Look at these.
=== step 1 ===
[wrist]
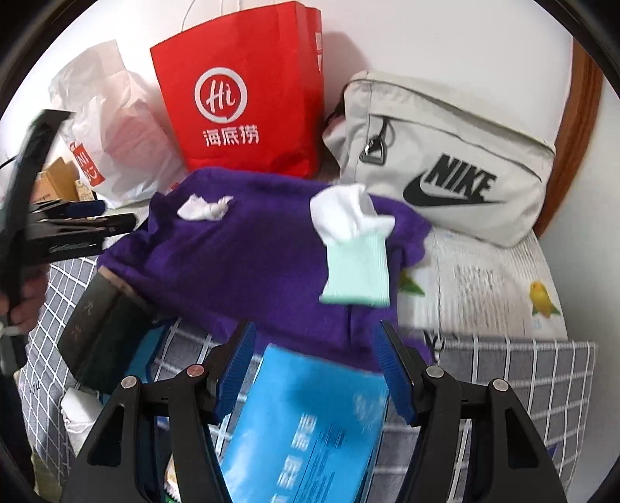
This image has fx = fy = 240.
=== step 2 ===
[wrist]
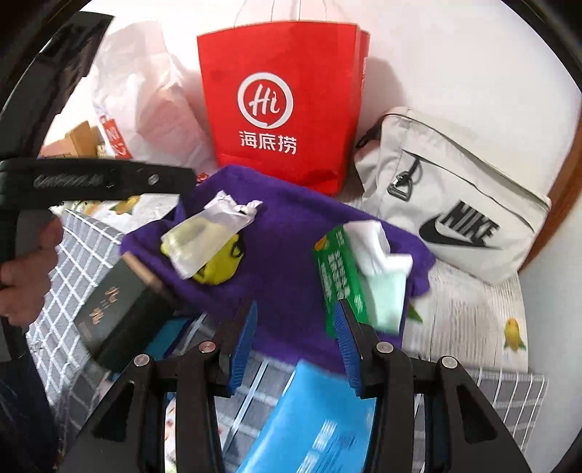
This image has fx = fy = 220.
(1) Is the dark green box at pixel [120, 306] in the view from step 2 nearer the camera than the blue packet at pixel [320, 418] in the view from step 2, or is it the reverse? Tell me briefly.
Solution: The blue packet, by the look of it.
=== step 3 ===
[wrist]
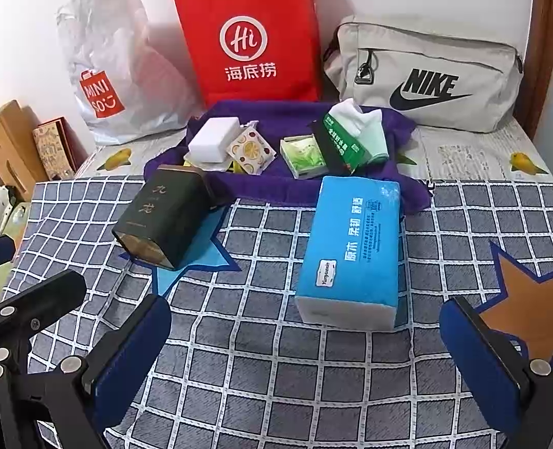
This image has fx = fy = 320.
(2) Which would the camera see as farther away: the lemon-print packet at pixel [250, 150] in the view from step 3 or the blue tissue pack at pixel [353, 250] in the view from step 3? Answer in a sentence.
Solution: It's the lemon-print packet.
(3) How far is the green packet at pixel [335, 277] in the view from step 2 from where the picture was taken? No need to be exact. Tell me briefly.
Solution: 243 millimetres, roughly.
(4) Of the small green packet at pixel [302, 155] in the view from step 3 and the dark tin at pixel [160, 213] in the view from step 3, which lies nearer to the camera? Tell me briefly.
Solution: The dark tin, by the look of it.
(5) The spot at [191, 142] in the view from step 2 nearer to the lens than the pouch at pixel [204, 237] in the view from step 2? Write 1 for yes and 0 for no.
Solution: 0
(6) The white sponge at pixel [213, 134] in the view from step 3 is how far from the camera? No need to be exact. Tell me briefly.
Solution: 435 millimetres or so.
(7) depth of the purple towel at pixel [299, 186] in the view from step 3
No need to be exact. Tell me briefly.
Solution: Estimated at 385 millimetres.
